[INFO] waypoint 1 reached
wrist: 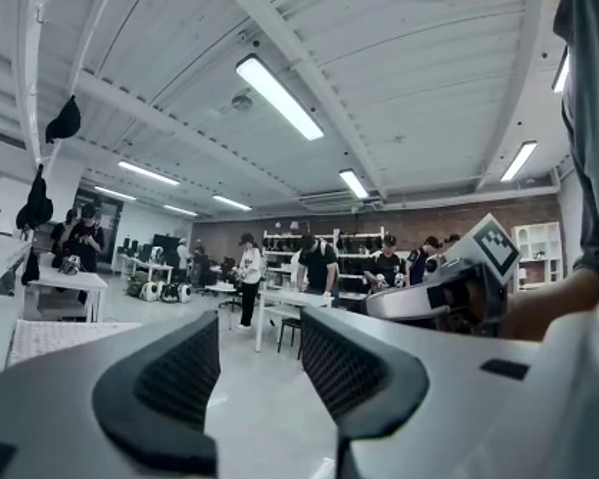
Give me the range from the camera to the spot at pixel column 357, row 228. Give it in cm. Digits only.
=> 458
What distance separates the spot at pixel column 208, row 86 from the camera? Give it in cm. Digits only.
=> 173
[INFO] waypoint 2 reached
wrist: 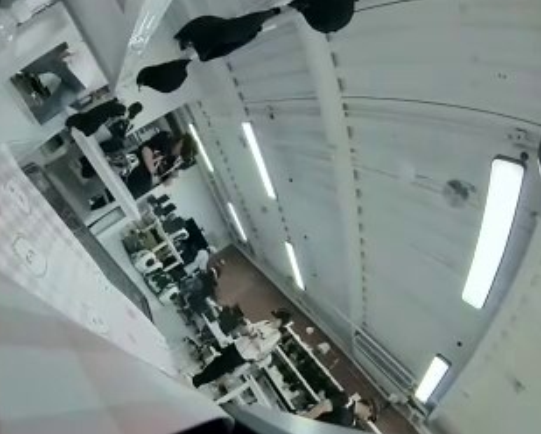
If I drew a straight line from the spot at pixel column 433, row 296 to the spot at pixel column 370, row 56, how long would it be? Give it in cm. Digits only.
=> 224
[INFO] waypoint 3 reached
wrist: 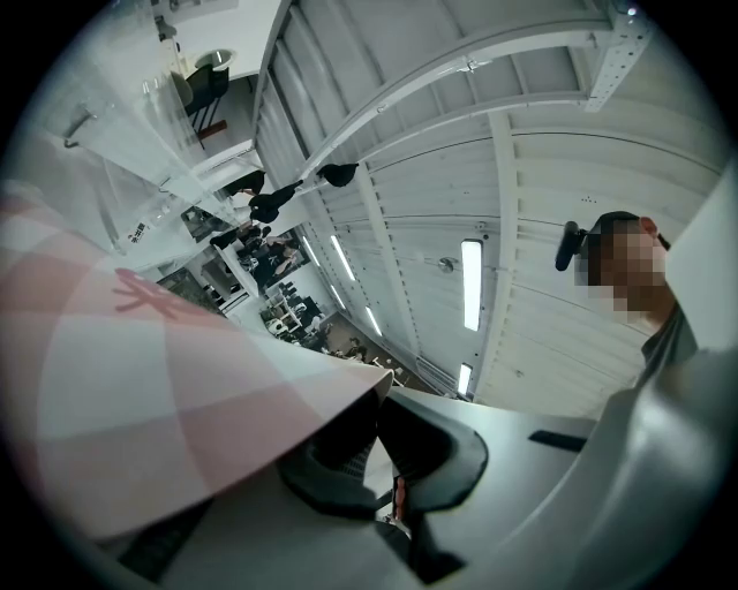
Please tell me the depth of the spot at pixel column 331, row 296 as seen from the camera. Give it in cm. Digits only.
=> 366
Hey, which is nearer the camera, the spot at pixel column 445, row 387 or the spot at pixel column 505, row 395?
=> spot at pixel column 505, row 395
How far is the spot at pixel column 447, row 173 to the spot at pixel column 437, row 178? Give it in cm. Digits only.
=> 13
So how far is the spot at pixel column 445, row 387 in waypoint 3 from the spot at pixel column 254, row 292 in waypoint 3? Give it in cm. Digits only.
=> 397
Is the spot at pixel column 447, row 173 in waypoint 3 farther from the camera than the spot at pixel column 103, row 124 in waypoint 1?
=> No.
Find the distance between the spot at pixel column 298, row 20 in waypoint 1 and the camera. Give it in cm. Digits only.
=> 113
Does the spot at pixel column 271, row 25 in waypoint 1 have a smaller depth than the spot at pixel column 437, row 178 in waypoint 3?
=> Yes.
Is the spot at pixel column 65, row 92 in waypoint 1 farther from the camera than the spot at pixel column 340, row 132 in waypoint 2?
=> No.
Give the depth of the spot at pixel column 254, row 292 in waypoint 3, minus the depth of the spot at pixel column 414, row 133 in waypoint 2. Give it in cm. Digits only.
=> -30
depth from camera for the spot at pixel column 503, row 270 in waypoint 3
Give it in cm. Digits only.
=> 142
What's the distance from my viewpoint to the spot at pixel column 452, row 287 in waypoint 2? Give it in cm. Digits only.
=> 246
